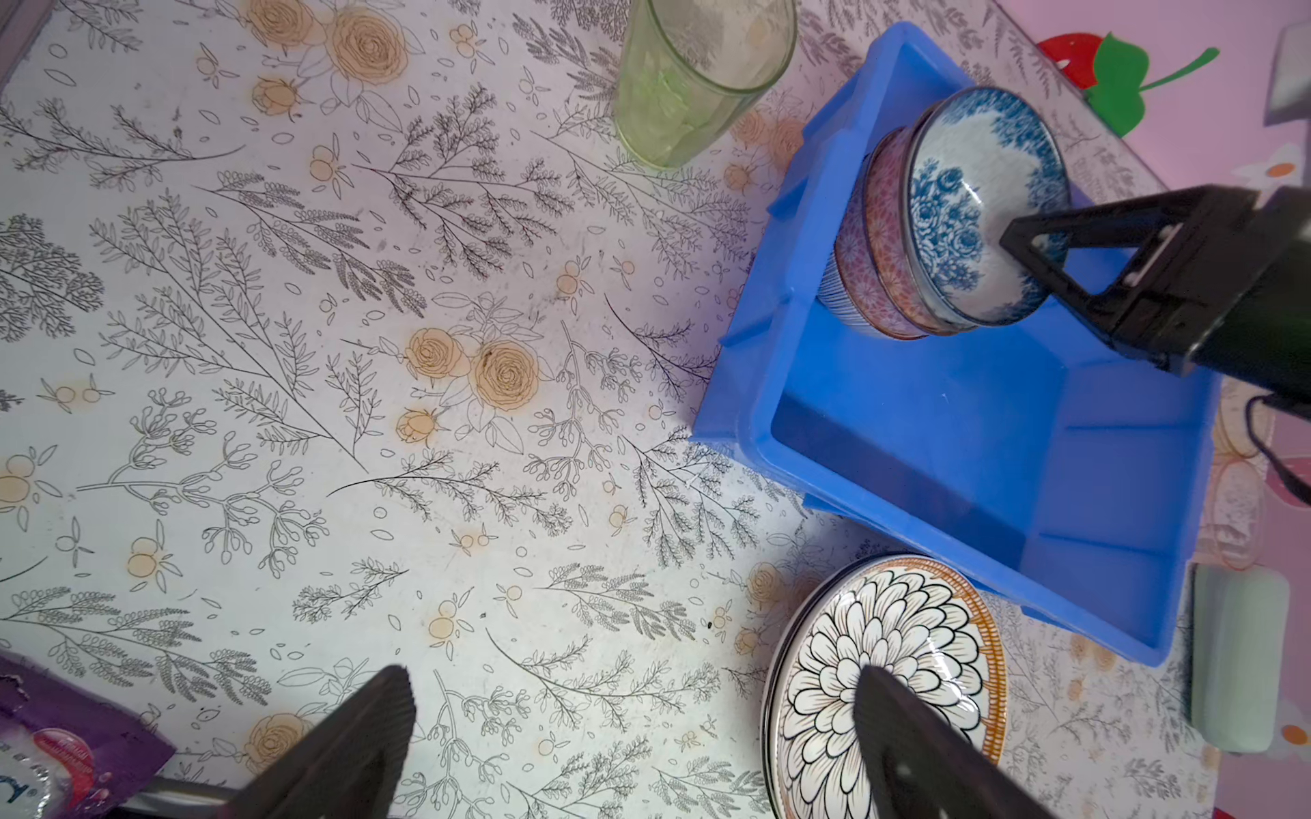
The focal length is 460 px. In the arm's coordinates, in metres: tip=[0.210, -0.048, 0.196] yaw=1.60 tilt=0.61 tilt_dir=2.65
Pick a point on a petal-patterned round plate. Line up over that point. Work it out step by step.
Petal-patterned round plate: at (898, 615)
Spot straight below the gripper: (526, 539)
Error right in the picture ≈ 0.272 m
Error up in the picture ≈ -0.068 m
Picture right, in the arm's axes = (cos(yaw), sin(yaw)) = (cos(1.60), sin(1.60)) = (-0.029, 1.000)
Picture up, in the arm's axes = (-sin(yaw), cos(yaw)) = (-1.000, -0.029)
Move = error right × picture right + error up × picture up = 0.272 × (-0.029, 1.000) + (-0.068) × (-1.000, -0.029) = (0.060, 0.274) m
Goal = tip + move = (0.210, -0.048) + (0.060, 0.274) = (0.270, 0.226) m
Length of the move = √(0.060² + 0.274²) = 0.280 m
Lined up before moving (within 0.02 m)? 0.280 ≥ 0.02, so no
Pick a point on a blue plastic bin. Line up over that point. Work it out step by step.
Blue plastic bin: at (1004, 445)
Spot straight below the gripper: (526, 539)
Error right in the picture ≈ 0.405 m
Error up in the picture ≈ 0.053 m
Picture right, in the arm's axes = (cos(yaw), sin(yaw)) = (cos(1.60), sin(1.60)) = (-0.029, 1.000)
Picture up, in the arm's axes = (-sin(yaw), cos(yaw)) = (-1.000, -0.029)
Move = error right × picture right + error up × picture up = 0.405 × (-0.029, 1.000) + 0.053 × (-1.000, -0.029) = (-0.065, 0.403) m
Goal = tip + move = (0.210, -0.048) + (-0.065, 0.403) = (0.145, 0.355) m
Length of the move = √((-0.065)² + 0.403²) = 0.408 m
Lined up before moving (within 0.02 m)? 0.408 ≥ 0.02, so no
